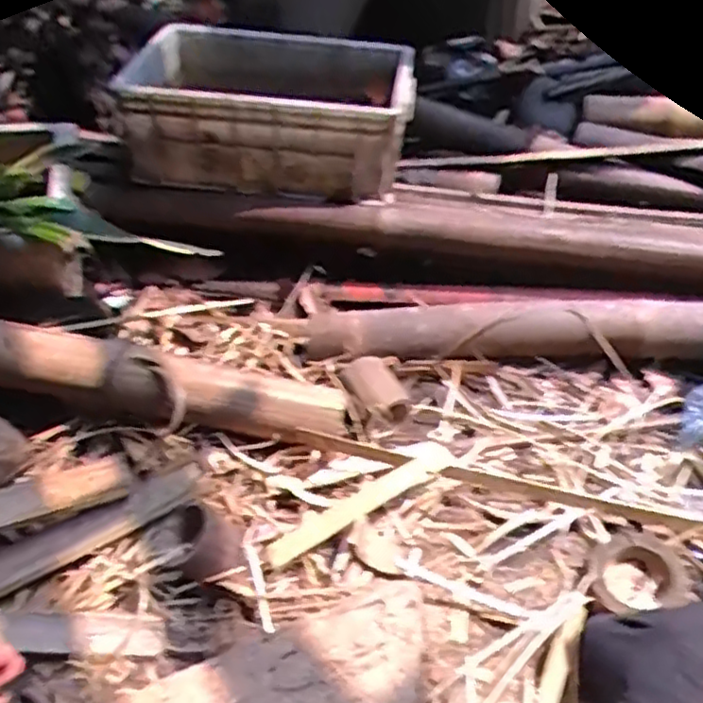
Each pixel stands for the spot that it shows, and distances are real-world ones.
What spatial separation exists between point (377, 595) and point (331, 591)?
78 millimetres

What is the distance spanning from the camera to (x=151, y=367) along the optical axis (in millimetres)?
813

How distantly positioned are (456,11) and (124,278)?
0.927 m

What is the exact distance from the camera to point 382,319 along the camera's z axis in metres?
0.935

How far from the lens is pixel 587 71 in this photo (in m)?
1.242

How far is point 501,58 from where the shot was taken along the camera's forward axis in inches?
50.19

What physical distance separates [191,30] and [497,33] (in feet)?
1.926

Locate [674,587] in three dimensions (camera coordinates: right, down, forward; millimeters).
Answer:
(313, 229, 674)

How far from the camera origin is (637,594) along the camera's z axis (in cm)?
69.4

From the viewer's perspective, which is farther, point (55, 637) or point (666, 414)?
point (666, 414)

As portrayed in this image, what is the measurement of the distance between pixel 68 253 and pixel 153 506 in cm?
36.3

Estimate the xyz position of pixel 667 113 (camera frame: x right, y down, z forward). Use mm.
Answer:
(535, -402, 1175)

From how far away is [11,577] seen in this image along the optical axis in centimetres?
70.9

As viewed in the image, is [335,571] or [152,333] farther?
[152,333]

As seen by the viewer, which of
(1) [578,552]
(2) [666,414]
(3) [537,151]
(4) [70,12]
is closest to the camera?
(1) [578,552]

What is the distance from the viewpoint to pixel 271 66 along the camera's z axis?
3.644ft

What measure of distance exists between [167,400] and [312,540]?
251 mm

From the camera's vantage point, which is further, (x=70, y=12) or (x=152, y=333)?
(x=70, y=12)

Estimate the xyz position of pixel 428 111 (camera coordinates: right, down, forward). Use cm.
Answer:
(13.0, -40.5, 117.4)

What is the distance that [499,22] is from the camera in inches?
51.85

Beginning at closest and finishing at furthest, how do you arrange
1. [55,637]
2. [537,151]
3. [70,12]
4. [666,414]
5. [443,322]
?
[55,637] < [666,414] < [443,322] < [537,151] < [70,12]

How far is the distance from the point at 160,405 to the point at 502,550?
0.435 meters

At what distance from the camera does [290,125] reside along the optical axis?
0.967 m
